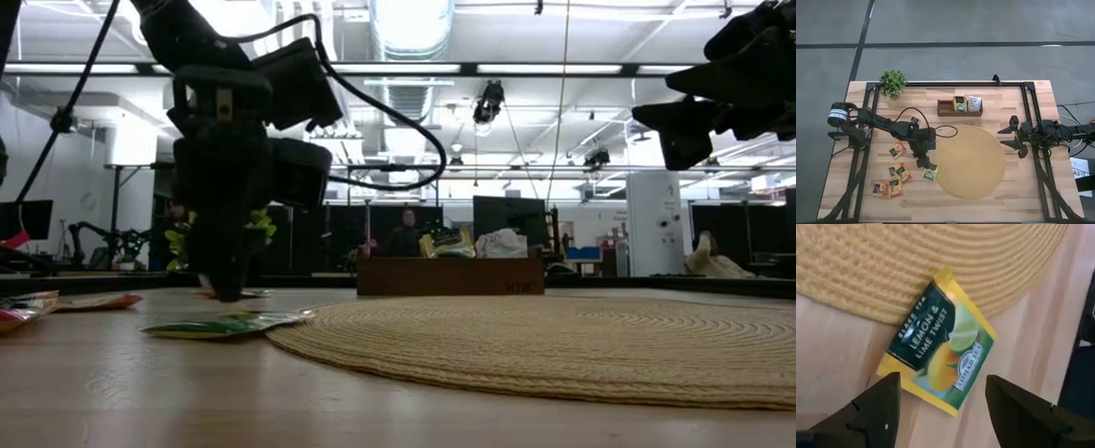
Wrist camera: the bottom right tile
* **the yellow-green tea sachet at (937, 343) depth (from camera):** 5.1 inches
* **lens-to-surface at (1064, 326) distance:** 10.8 inches
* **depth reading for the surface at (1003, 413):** 3.5 inches
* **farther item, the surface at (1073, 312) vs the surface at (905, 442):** The surface at (1073, 312)
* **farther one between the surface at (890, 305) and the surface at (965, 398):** The surface at (965, 398)
